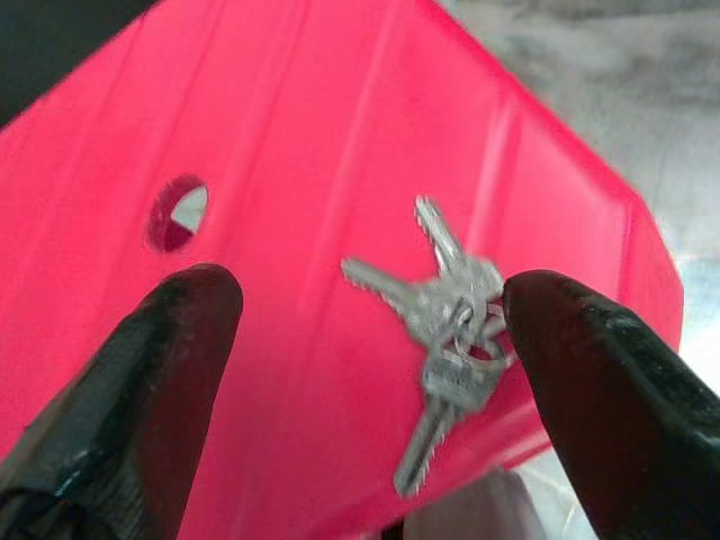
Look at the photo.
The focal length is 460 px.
- range to the spot at (569, 69) (mm): 584
- point-to-point distance the red plastic stool at (293, 135)–the spot at (147, 73) (mm): 100
- d(the spot at (581, 248), the spot at (569, 69)) (mm): 578
- camera-to-spot at (348, 118) distance (mm): 145
- camera depth of the spot at (185, 151) (mm): 177
- farther target (the red plastic stool at (293, 135), the spot at (147, 73)): spot at (147, 73)
- the spot at (225, 142) range from camera (mm): 168
